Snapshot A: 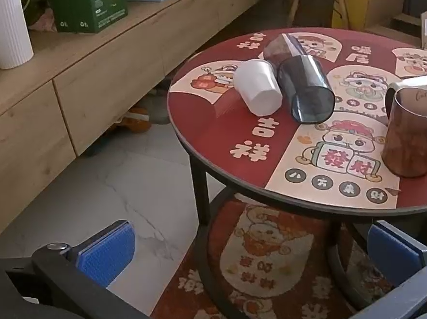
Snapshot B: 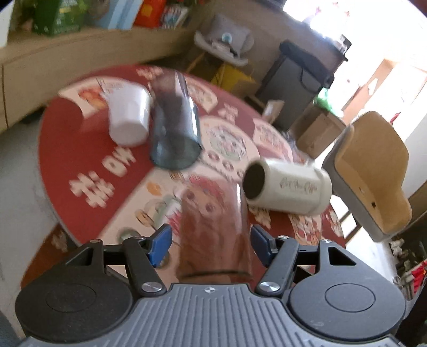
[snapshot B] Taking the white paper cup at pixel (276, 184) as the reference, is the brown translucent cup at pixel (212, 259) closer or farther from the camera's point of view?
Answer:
Closer
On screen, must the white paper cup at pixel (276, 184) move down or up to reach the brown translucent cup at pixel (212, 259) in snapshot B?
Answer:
Down
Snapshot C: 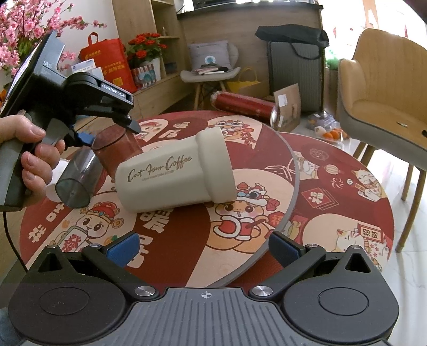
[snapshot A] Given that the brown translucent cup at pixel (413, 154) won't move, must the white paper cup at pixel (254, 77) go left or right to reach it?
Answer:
Right
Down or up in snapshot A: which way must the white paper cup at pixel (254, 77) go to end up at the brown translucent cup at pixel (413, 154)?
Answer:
Down
